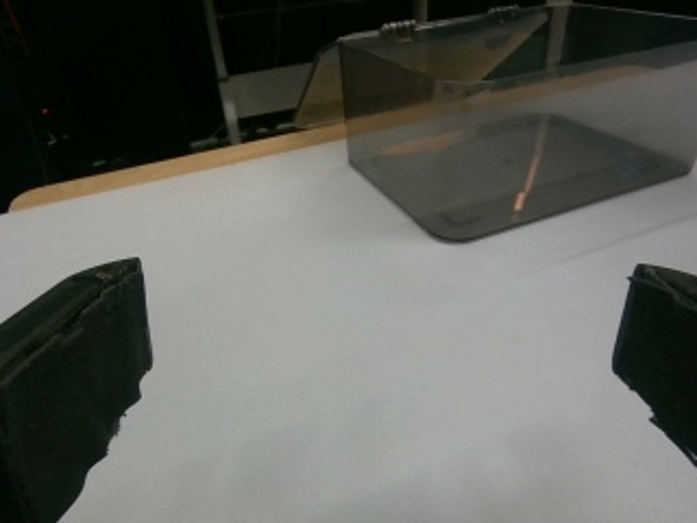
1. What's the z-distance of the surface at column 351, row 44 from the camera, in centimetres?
around 33.4 cm
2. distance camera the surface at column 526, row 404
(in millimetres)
around 200 mm
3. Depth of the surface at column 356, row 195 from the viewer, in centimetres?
around 36.0 cm
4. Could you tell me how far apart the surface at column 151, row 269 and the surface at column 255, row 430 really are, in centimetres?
around 14.7 cm
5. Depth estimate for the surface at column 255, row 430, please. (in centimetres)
around 19.6 cm
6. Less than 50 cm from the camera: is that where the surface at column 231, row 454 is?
yes
